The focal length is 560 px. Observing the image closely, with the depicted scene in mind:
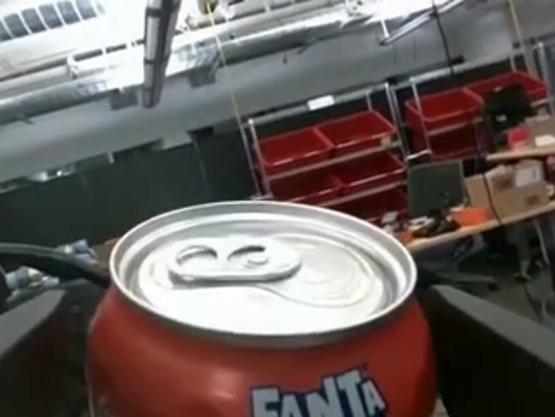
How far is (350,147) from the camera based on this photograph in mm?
4654

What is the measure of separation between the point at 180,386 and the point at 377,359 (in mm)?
31

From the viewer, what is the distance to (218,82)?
4.963 m

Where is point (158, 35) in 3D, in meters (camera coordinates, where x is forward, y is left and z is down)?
(3.528, 0.771, -1.113)

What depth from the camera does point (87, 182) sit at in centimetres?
445.4

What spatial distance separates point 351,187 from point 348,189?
3.0cm

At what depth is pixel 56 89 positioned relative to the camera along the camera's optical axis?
4.413 metres

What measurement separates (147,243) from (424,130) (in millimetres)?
4733

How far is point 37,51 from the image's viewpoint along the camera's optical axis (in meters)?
4.187

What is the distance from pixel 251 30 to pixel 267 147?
1.045 m

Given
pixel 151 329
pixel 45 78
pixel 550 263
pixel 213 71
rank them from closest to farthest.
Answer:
pixel 151 329 < pixel 550 263 < pixel 45 78 < pixel 213 71

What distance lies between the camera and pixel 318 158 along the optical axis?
4626 millimetres

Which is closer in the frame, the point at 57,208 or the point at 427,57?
the point at 57,208

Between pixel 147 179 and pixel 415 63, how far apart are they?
259.7cm

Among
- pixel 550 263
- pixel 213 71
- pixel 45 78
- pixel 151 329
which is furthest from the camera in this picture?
pixel 213 71

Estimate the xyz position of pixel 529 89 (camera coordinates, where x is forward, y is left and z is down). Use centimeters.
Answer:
(465.5, -189.3, -91.1)

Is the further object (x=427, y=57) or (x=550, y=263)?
(x=427, y=57)

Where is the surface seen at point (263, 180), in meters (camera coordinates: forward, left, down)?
(4.611, 0.131, -0.224)

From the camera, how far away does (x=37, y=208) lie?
4364 millimetres

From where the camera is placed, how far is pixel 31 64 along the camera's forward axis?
4.304m

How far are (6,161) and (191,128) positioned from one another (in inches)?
65.73

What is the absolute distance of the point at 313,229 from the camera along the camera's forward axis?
121mm

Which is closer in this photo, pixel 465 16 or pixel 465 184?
pixel 465 184
